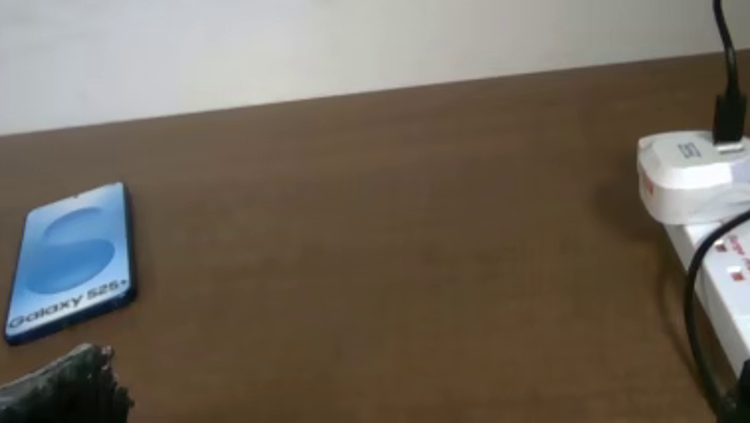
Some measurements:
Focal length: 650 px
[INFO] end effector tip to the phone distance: 40.1 centimetres
